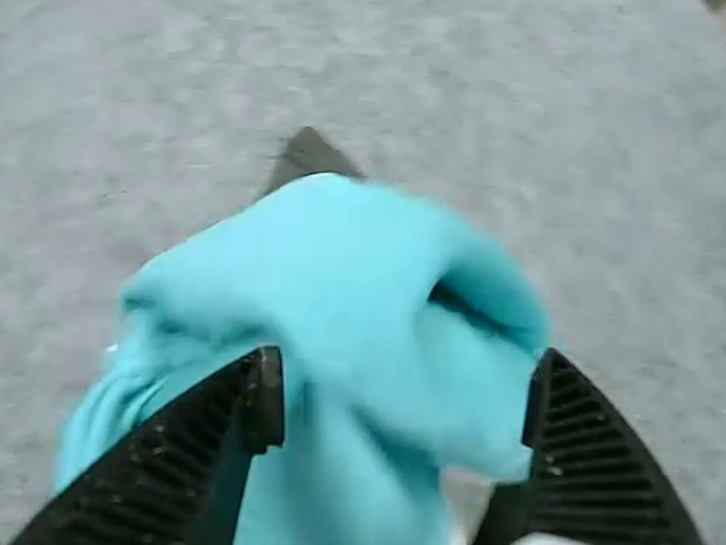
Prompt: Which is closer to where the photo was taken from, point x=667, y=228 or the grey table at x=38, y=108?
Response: grey table at x=38, y=108

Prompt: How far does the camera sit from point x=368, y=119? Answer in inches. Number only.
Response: 12.6

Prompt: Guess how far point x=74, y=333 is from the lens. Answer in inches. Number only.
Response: 10.5

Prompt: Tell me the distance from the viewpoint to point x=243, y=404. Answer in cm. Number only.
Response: 11.5

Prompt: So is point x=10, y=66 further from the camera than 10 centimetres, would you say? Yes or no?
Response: Yes

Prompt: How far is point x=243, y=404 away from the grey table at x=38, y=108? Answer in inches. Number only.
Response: 8.9

